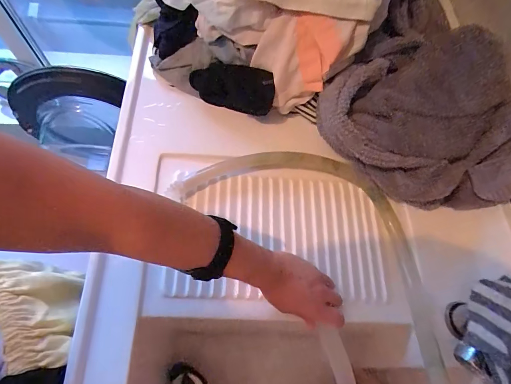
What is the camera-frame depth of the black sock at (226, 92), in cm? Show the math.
Edges: (189, 77), (275, 96)
Actual size across the line of sight ≈ 15.2 cm
Apparent size = √((275 − 189)² + (96 − 77)²) = 88 px
Focal length ≈ 310 px
Distance = focal length × actual size / apparent size = 310 × 15.2 / 88 = 53.5 cm
